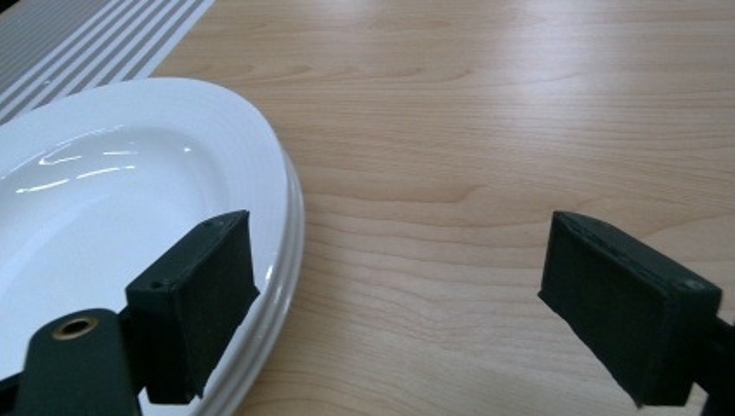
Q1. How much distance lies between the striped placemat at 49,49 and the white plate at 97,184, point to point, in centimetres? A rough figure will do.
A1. 30 cm

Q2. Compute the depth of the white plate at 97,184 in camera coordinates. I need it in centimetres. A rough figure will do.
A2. 20 cm

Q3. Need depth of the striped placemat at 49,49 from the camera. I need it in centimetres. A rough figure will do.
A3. 39 cm

